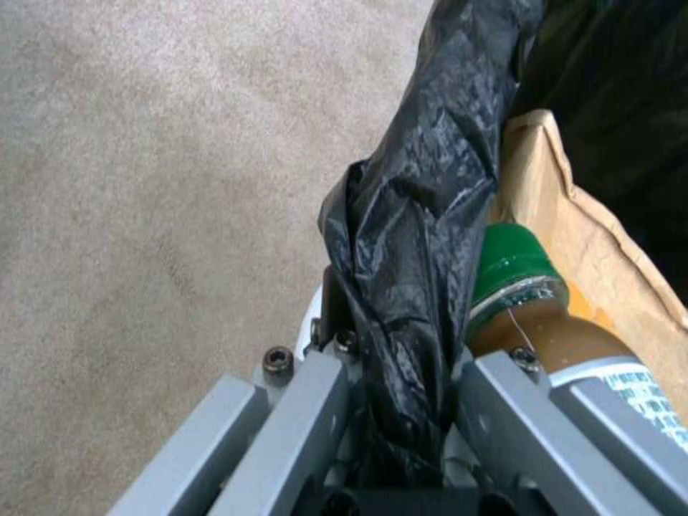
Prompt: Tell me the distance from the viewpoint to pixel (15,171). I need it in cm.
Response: 42.5 cm

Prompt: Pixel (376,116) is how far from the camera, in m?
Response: 0.711 m

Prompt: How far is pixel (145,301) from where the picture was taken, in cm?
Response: 43.8 cm

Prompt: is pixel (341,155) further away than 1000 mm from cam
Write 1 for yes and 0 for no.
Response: 0

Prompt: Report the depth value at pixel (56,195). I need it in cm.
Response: 43.4 cm

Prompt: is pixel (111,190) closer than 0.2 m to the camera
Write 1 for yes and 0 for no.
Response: 0

